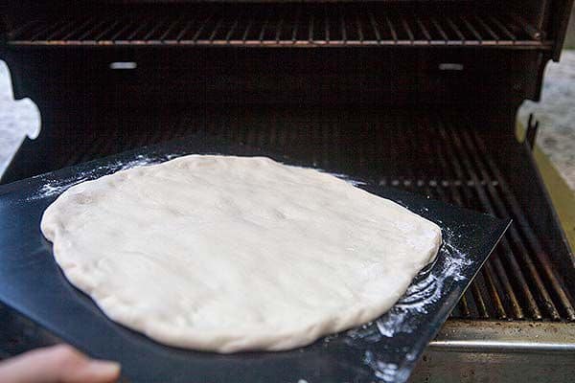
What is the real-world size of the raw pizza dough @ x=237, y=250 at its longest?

It measures roughly 32.0 centimetres.

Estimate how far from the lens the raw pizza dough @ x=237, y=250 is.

71.7 centimetres or so.

